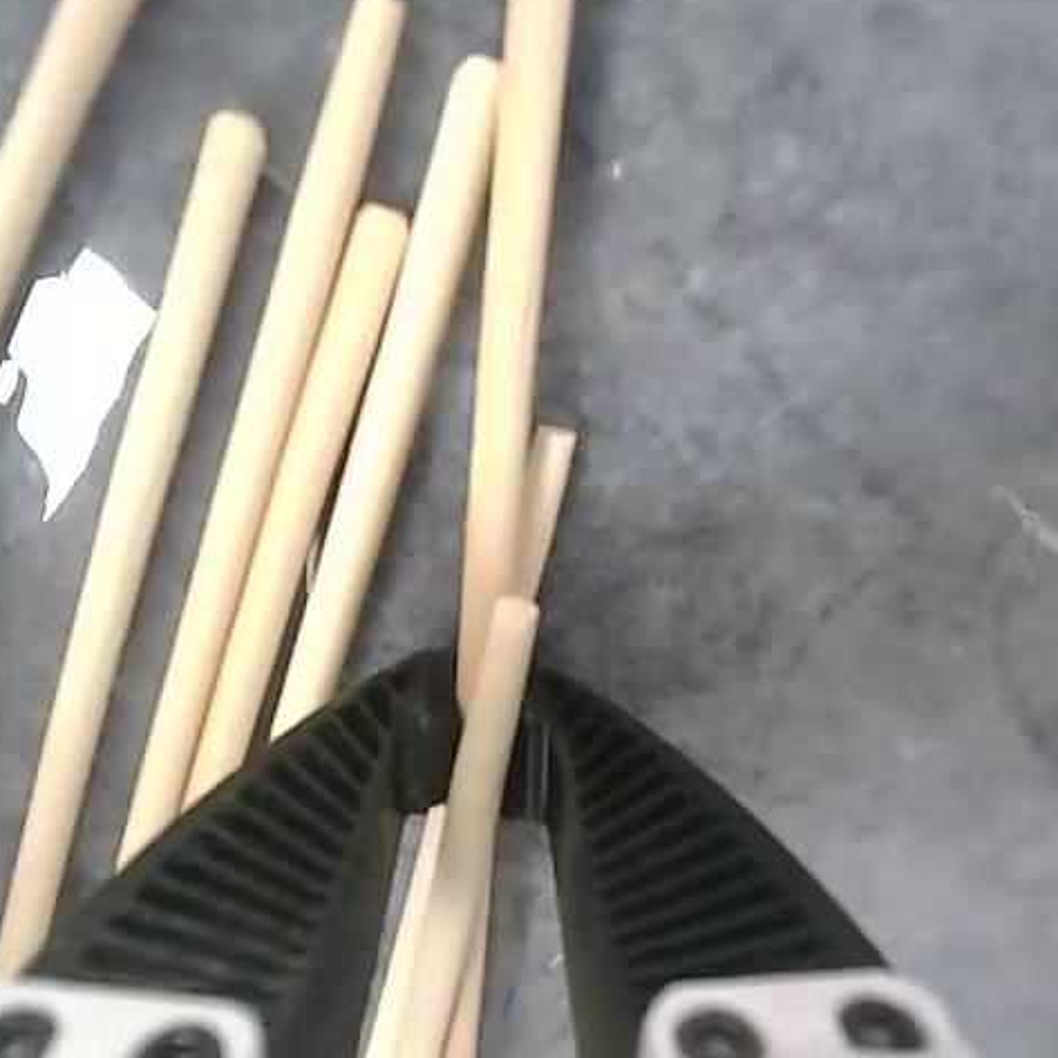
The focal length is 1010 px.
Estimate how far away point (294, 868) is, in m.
0.09
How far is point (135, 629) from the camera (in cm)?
11.3
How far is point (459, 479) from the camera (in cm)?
10.6
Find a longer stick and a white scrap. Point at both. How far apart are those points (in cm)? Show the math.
Longer stick: at (529, 253), depth ≈ 9.4 cm
White scrap: at (77, 354), depth ≈ 10.1 cm
Offset in the image plane ≈ 4.6 cm
Depth offset = 10.1 - 9.4 = 0.7 cm
Straight-line distance = sqrt(offset in the image plane^2 + depth offset^2) = sqrt(4.6^2 + 0.7^2) = 4.7 cm
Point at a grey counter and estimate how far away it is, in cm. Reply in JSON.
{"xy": [880, 432], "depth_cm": 10.5}
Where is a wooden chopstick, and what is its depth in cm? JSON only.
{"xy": [477, 815], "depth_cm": 10.8}
